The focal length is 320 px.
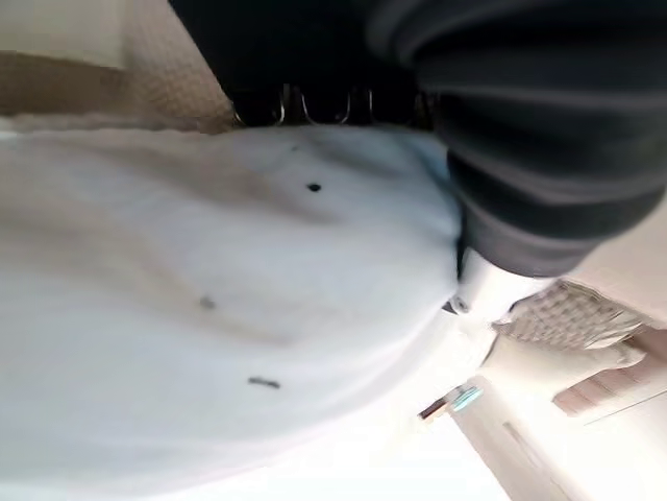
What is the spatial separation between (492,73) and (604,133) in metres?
0.045

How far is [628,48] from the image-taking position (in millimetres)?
96

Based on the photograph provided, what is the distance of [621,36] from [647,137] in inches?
1.57

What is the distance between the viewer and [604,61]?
10.0cm

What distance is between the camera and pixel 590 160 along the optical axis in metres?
0.124

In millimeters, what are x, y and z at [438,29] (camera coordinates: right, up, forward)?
(37, 90, 123)

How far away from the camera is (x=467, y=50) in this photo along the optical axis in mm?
122

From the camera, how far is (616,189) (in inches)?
5.11

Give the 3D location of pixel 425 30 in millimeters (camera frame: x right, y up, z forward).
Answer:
(33, 92, 126)

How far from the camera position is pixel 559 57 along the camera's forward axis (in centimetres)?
10.5

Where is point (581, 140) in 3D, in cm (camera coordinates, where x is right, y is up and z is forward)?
(8.9, 4.8, 12.1)

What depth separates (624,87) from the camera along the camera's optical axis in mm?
101

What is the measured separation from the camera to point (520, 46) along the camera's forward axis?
0.110 m

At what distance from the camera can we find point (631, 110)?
107mm
